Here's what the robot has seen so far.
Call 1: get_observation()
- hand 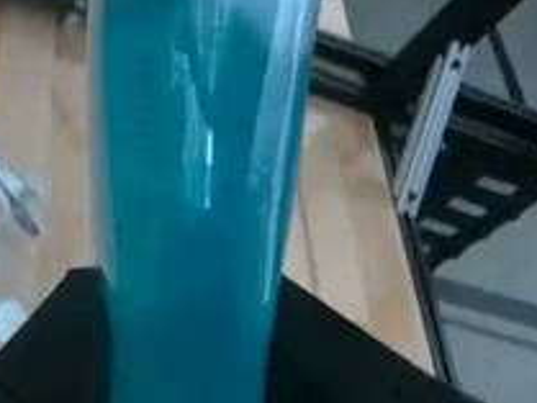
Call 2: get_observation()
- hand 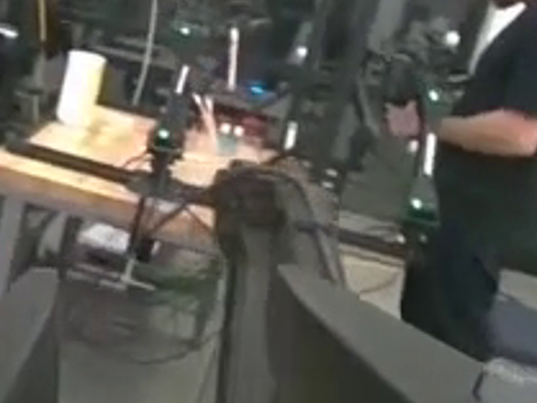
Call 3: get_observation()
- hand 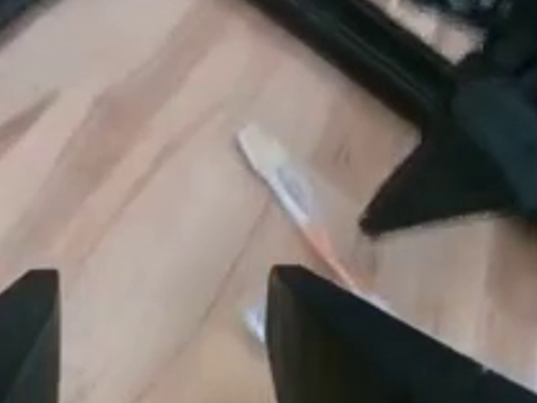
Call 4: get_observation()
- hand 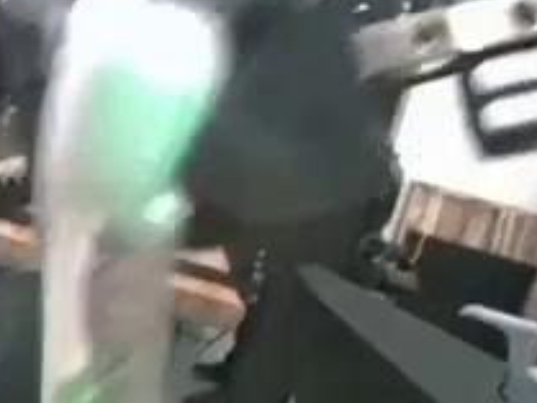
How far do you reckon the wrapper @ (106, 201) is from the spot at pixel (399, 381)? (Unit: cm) about 4.1 cm
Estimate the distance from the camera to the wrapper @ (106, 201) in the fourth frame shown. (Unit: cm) about 10.2 cm
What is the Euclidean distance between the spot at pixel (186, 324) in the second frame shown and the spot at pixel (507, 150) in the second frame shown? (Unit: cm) about 128.1 cm
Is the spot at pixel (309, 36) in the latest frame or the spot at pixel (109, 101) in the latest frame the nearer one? the spot at pixel (109, 101) in the latest frame
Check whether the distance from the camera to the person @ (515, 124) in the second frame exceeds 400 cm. no
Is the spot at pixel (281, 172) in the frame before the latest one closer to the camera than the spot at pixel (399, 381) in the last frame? no
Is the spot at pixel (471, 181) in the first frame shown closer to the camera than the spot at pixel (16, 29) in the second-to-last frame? no
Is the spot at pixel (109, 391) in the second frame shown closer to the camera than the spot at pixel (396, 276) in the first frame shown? no
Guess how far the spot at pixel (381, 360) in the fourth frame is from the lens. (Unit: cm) about 8.3 cm
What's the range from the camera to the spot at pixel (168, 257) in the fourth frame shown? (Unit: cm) about 11.0 cm
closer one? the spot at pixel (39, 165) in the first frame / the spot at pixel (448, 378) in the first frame the spot at pixel (39, 165) in the first frame
